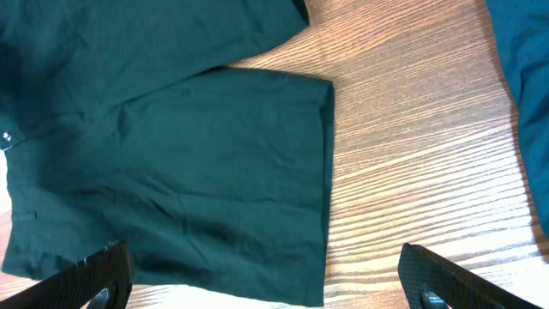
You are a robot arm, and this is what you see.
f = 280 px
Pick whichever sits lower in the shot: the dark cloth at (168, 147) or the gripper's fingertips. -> the gripper's fingertips
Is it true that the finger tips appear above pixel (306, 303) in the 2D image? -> yes
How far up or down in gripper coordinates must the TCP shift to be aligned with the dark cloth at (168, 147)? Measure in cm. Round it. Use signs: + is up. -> -7
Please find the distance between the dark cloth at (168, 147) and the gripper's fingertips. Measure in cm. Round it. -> 30
